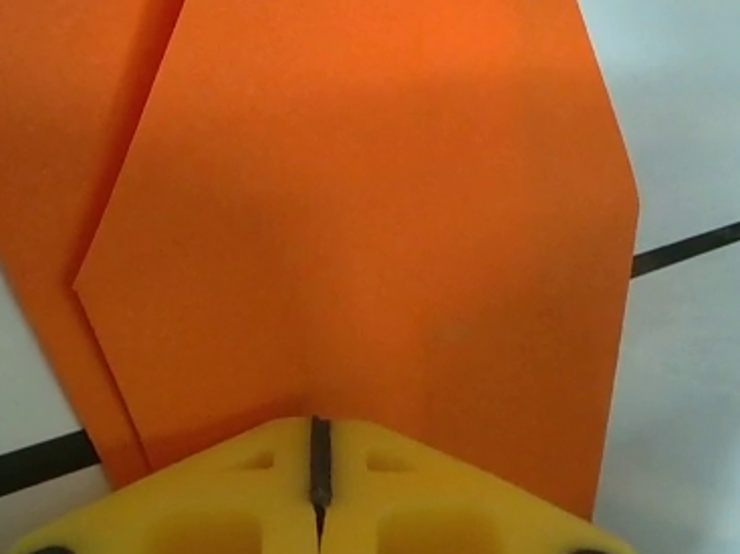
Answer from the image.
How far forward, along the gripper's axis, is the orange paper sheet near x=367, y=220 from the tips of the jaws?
Approx. 0.02m
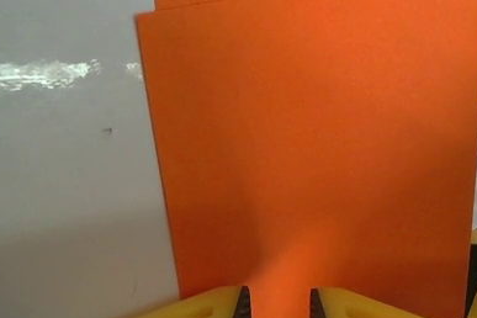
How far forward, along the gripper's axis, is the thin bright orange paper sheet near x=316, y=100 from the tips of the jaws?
Approx. 0.02m
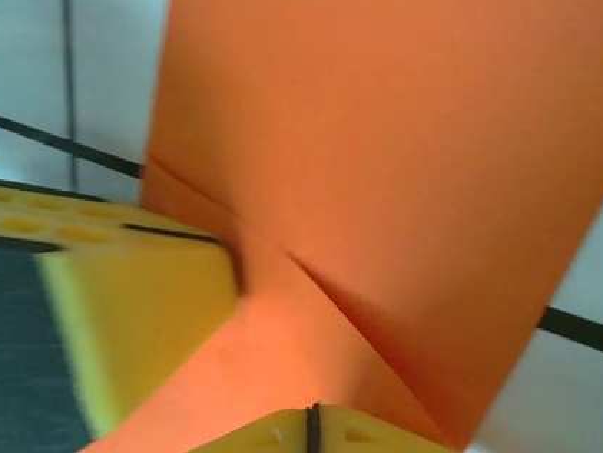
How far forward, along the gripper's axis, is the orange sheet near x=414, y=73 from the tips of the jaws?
Approx. 0.02m
